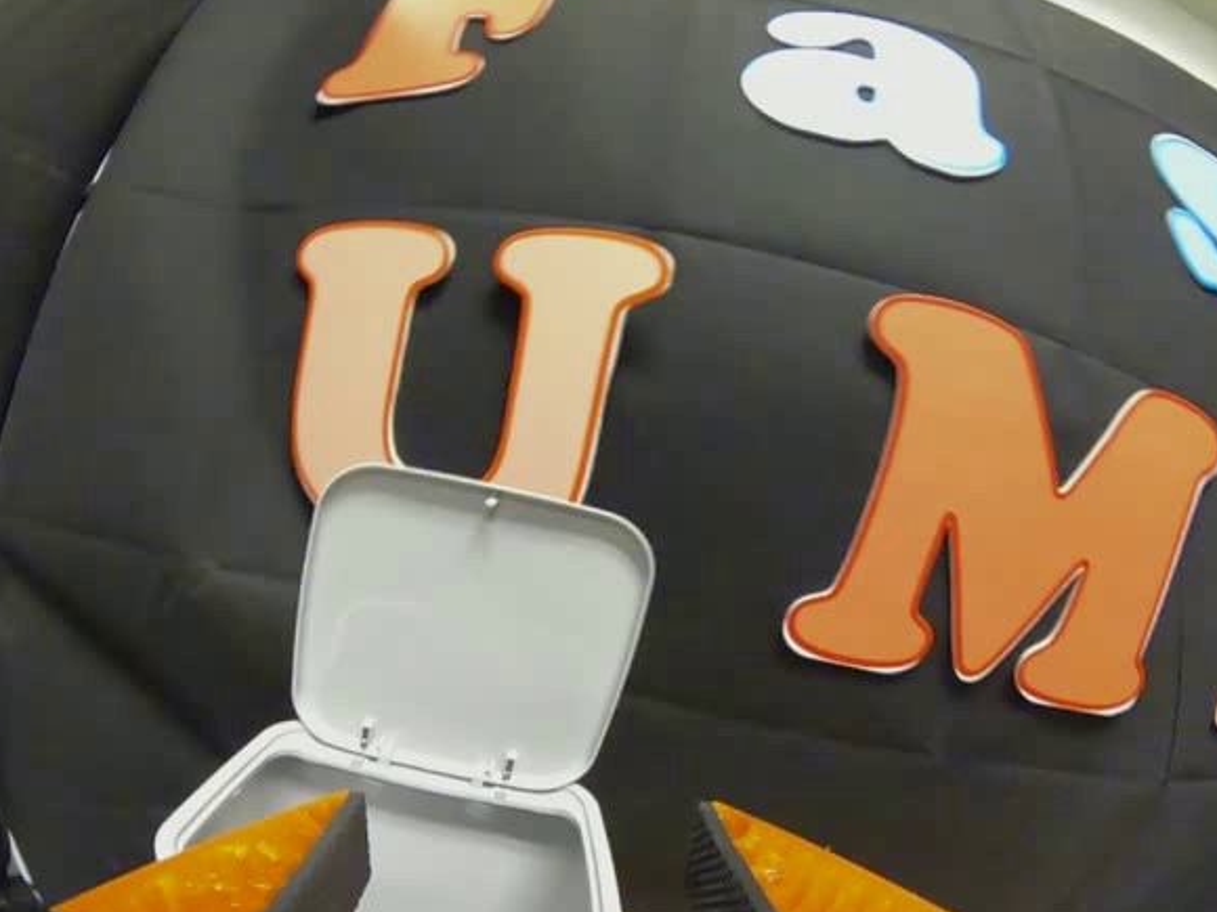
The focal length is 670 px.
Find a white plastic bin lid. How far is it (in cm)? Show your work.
Position in the image: (473, 583)
Edge pixels: (302, 591), (627, 666)
Size in pixels = √((627 - 302)² + (666 - 591)²) = 334 px
Real size ≈ 20.7 cm
Distance from the camera = focal length × real size / size in pixels = 670 × 20.7 / 334 = 41.5 cm
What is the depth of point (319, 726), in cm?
41.9
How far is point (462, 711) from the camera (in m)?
0.412
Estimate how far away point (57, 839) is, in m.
0.610
